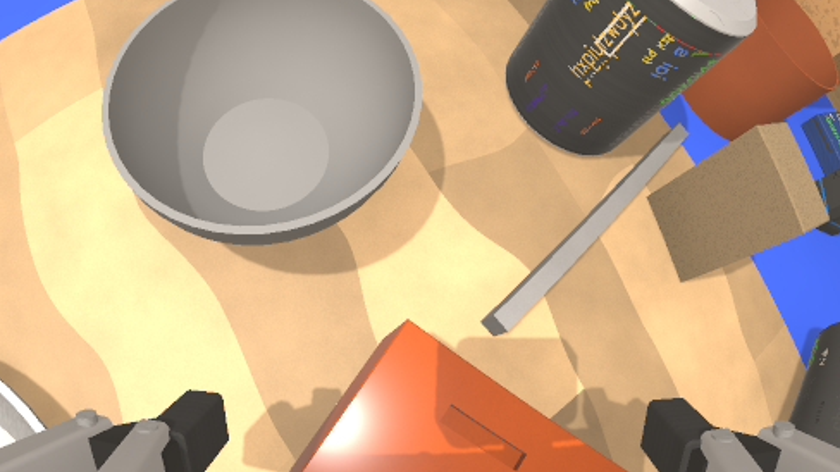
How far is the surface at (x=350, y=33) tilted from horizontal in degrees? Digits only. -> 73
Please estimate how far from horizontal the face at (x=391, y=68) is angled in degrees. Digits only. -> 78
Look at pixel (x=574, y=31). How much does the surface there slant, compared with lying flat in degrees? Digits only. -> 90
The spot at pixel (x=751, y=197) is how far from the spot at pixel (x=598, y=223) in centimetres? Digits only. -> 7
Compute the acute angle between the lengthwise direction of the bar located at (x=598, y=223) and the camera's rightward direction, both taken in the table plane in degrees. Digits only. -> 43
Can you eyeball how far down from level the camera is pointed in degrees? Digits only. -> 66
